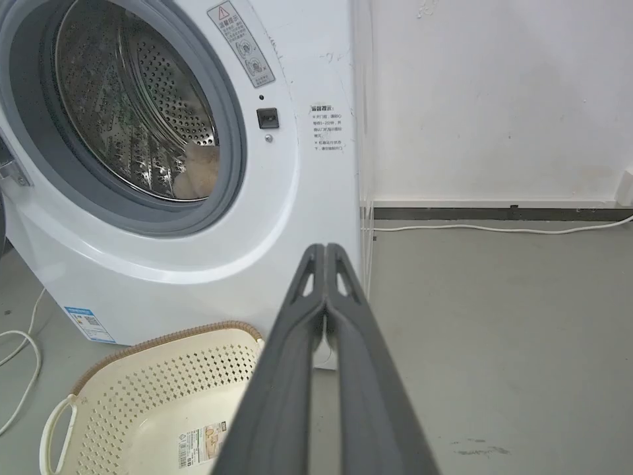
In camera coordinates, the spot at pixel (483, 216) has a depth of 92.5 cm.
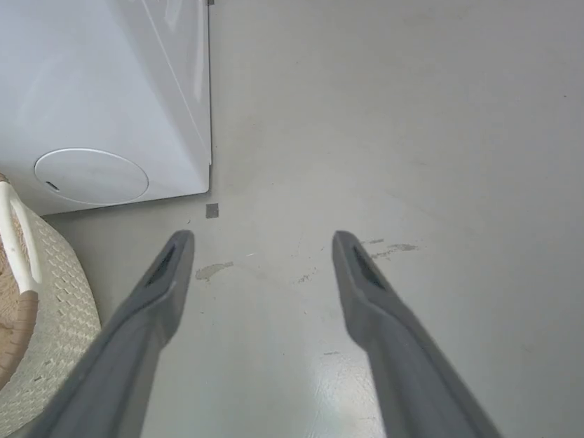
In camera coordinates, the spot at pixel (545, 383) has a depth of 34.3 cm.
